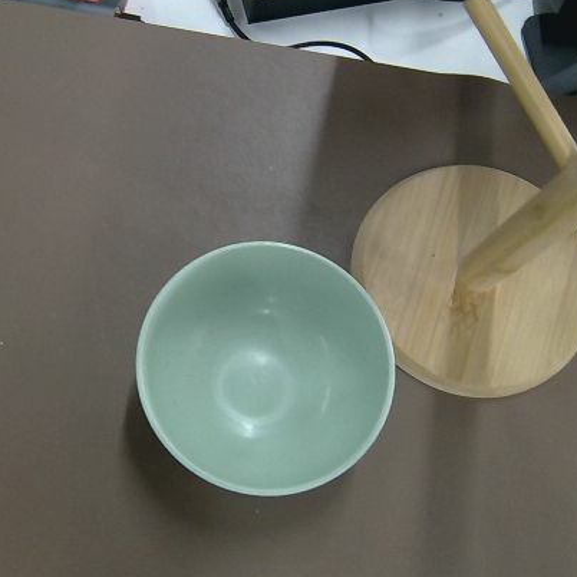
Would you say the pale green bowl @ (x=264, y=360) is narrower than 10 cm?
No.
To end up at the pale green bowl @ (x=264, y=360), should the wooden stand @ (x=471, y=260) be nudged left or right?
Left.
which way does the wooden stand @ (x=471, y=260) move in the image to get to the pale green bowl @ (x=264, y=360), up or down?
Down.
